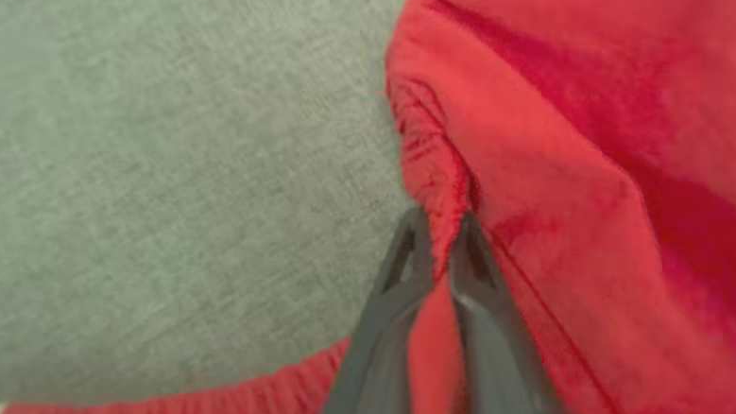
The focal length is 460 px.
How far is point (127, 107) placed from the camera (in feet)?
0.340

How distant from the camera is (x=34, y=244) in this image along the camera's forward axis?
0.097 meters

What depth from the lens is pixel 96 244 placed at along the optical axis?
0.317ft

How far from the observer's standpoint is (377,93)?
0.103 meters

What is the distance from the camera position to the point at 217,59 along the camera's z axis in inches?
4.17

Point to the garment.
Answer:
(666,179)

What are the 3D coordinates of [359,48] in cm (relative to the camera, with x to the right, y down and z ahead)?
(-0.1, -3.7, 10.6)

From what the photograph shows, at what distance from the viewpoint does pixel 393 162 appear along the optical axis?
99 millimetres

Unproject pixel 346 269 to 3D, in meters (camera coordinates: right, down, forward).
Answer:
(-0.004, 0.013, 0.094)

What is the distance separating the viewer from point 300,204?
98mm

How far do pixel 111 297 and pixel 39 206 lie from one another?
2.5 cm

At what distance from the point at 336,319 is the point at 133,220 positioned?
46mm

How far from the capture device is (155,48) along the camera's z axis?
0.351 feet

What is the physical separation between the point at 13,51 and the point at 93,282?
0.057 meters
